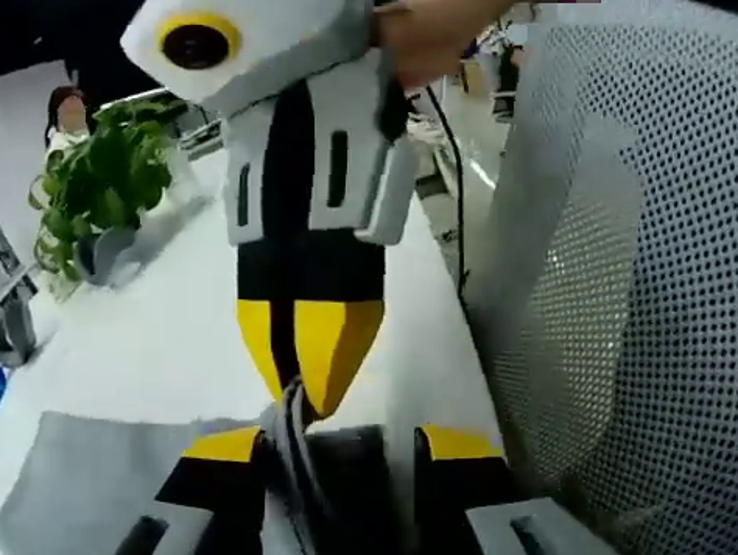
### In the actual world, pixel [134, 220] is how far from pixel [276, 398]?
549 mm

### What's the depth of pixel [276, 374] in this frame?
118 mm

### Estimate the camera's range to pixel [393, 70].
96 mm

### What depth does the camera see pixel [161, 382] at?
221 mm

### Give me the range from the camera to pixel [123, 328].
310 mm

### Pixel [134, 220] is how far from the camera?
481 mm

### Find the depth of pixel [276, 398].
120 mm

### What's the distance from my viewpoint to pixel [251, 153]?
124 mm

